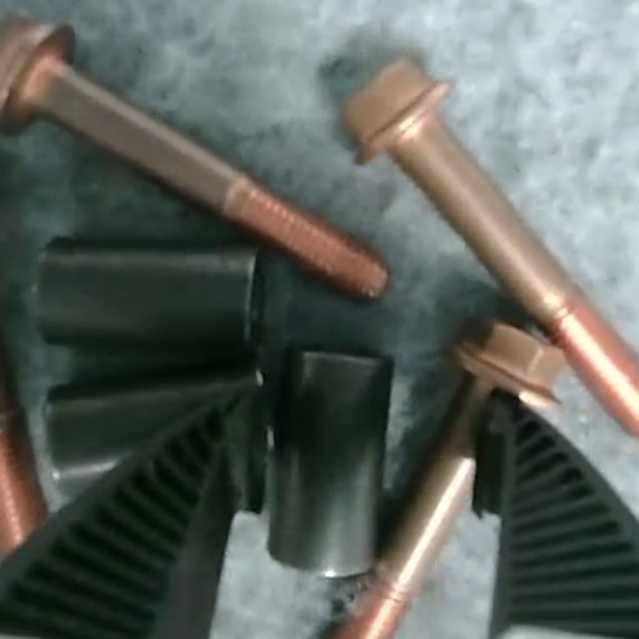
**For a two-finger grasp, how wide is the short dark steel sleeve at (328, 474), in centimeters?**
~1.9 cm

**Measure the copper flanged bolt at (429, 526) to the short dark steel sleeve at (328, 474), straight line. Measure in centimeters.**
~2.0 cm

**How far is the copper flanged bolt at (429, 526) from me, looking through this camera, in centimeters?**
~12.7 cm

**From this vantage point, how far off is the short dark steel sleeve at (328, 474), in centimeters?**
~12.1 cm

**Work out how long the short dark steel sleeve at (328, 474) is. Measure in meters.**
~0.034 m

